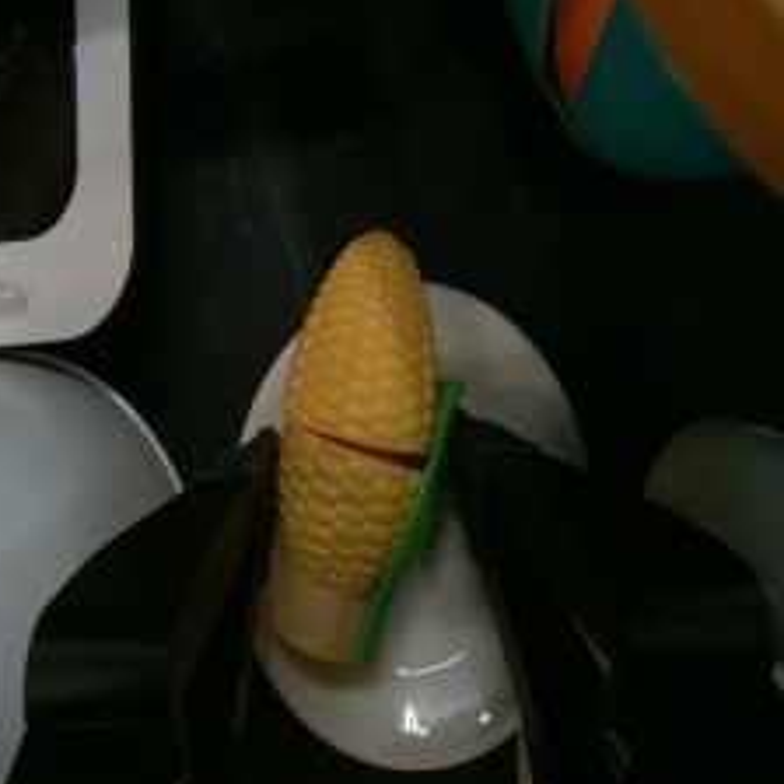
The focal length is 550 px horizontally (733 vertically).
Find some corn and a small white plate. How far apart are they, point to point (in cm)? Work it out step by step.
Corn: pixel (362, 372), depth ≈ 12.5 cm
Small white plate: pixel (435, 694), depth ≈ 14.7 cm
Difference across the image ≈ 6.8 cm
Depth difference = 14.7 - 12.5 = 2.2 cm
Straight-line distance = √(difference across the image² + depth difference²) = √(6.8² + 2.2²) = 7.1 cm
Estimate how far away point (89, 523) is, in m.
0.13
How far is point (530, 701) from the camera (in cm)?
10.4
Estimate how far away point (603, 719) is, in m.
0.08
